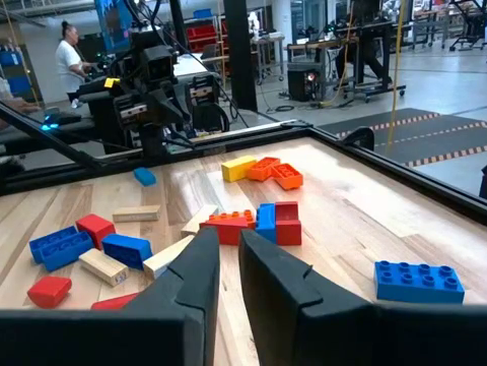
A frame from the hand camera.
In a photo editor, should I drag the blue block at [408, 283] left or right to bring it horizontally closer to the red block at [47, 293]? Return JSON. -> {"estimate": "left"}
Is the red block at [47, 293]'s center x pixel coordinate less than the blue block at [408, 283]'s? Return JSON. -> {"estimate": "yes"}
